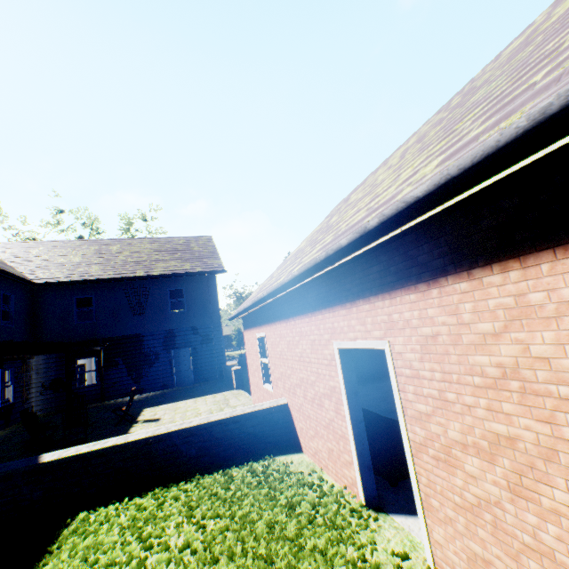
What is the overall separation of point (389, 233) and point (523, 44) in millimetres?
4408

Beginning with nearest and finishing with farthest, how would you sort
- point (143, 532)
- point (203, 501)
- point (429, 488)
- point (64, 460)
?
point (429, 488) < point (143, 532) < point (203, 501) < point (64, 460)

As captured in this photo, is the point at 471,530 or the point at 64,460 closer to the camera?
the point at 471,530

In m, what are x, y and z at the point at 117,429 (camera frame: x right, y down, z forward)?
(-5.50, 4.79, 9.38)

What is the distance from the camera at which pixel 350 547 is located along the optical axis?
314cm

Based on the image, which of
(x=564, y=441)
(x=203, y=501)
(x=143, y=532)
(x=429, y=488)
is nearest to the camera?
(x=564, y=441)

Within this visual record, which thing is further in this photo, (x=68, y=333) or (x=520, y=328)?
(x=68, y=333)

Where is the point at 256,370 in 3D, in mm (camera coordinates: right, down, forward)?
(-915, 2804, 9297)

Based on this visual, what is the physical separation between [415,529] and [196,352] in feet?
53.0

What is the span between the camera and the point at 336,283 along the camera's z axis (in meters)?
4.00

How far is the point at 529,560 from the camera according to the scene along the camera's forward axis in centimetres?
193

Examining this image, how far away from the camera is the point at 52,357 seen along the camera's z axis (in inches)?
610

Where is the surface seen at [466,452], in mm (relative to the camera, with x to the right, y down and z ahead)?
(1473, 1358, 2305)

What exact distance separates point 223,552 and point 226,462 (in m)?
2.56

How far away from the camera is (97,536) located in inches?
154

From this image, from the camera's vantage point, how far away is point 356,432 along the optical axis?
157 inches

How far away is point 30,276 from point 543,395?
21628mm

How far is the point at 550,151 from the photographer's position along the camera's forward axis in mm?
1499

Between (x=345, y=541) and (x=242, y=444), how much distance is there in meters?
3.34

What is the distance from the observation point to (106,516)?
14.5ft

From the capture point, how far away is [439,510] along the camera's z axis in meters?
2.62

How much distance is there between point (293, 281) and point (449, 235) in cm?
248

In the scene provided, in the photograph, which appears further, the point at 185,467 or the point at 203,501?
the point at 185,467
